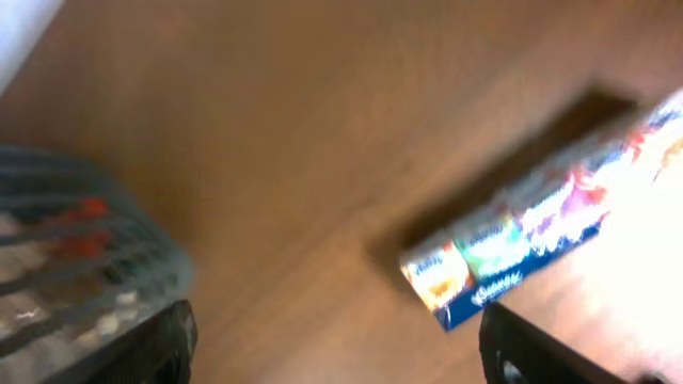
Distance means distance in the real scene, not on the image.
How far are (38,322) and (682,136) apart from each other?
1.522 ft

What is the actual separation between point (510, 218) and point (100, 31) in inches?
18.34

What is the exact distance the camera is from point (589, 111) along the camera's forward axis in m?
0.32

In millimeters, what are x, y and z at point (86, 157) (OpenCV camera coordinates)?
(-294, -40, 401)

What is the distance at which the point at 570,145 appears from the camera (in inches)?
12.50

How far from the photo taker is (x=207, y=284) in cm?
40.0

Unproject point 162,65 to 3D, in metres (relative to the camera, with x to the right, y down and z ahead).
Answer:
(-0.193, -0.138, 0.378)

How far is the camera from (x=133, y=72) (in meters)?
0.38

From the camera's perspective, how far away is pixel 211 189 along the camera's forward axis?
0.39m

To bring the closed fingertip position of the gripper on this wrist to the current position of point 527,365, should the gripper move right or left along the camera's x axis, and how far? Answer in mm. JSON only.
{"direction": "right", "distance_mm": 39}

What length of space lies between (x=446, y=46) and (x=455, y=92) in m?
0.04

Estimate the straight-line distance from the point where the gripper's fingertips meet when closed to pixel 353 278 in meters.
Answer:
0.28

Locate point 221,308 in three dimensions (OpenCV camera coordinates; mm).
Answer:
(-136, 136, 401)

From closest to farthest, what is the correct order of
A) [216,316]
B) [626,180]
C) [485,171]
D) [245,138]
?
[626,180]
[485,171]
[245,138]
[216,316]

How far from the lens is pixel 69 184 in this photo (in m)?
0.33

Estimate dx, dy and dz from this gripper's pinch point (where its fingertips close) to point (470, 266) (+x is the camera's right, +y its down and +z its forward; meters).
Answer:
(0.111, 0.028, 0.195)

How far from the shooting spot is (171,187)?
0.39 meters

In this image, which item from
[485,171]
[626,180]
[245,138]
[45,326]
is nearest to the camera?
[45,326]

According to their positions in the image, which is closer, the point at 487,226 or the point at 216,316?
the point at 487,226

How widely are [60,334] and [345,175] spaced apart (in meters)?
0.26

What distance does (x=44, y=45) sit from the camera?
15.61 inches

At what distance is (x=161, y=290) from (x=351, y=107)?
0.842ft

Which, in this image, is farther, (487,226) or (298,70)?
(298,70)

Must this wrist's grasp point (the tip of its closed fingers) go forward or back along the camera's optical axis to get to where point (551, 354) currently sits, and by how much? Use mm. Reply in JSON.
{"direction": "back", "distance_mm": 30}

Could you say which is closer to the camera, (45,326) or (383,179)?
(45,326)

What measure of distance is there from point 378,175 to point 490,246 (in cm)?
12.7

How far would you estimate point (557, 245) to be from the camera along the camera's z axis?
10.96 inches
